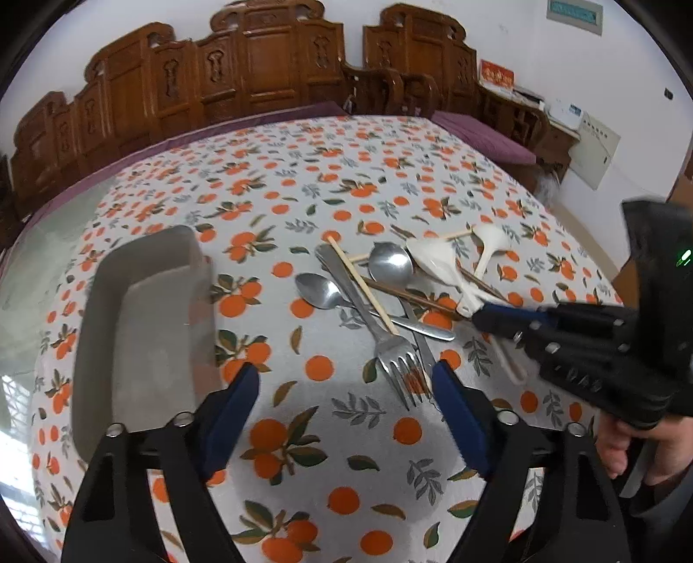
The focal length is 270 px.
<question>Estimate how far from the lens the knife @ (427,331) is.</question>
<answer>Close to 21.7 cm.</answer>
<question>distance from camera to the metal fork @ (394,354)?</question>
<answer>The camera is 20.5 cm from the metal fork @ (394,354).</answer>
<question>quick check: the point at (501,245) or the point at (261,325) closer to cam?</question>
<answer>The point at (261,325) is closer to the camera.</answer>
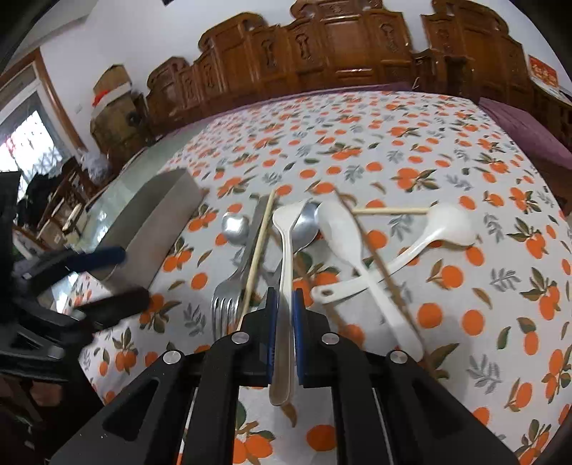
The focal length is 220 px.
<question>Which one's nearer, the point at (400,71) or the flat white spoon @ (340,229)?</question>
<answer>That would be the flat white spoon @ (340,229).</answer>
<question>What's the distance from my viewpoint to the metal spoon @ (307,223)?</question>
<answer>Approximately 19.8 cm.</answer>
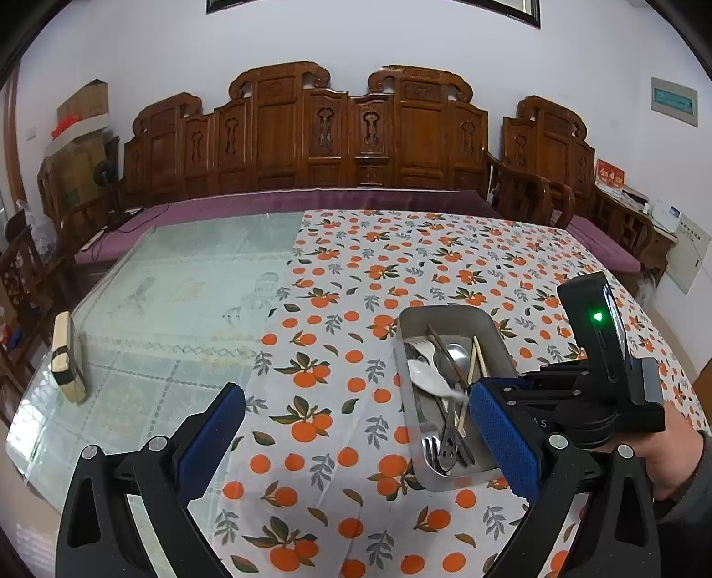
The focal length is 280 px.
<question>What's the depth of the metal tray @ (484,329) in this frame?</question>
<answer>Looks like 33.6 cm.</answer>
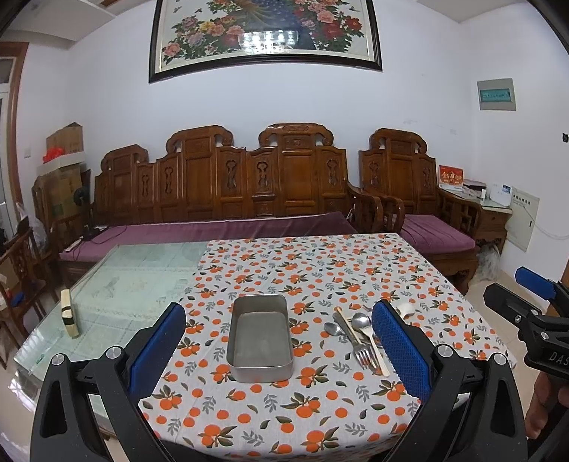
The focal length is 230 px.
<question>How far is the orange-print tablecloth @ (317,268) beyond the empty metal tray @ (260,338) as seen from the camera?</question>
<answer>The orange-print tablecloth @ (317,268) sits 27.2 cm further back.</answer>
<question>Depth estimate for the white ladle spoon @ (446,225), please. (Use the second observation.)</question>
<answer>It's about 14.8 cm away.</answer>
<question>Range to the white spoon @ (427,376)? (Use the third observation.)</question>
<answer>That's 29.0 cm.</answer>
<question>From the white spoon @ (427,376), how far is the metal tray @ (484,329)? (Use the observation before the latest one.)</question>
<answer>approx 10.9 cm</answer>
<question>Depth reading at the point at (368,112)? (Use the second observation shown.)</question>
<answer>I'd estimate 37.4 cm.</answer>
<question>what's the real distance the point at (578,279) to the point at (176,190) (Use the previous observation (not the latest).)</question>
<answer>I'd say 172.9 cm.</answer>
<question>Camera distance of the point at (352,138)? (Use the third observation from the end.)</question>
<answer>Roughly 31.4 cm.</answer>
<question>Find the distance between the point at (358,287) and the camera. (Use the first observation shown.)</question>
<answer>24.6 cm from the camera.</answer>
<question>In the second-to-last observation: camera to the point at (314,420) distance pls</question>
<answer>Depth: 27.3 cm.</answer>
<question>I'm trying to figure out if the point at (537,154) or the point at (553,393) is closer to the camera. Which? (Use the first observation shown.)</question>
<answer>I'd say the point at (553,393).</answer>
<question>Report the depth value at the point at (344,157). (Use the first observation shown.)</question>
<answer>Depth: 41.4 cm.</answer>
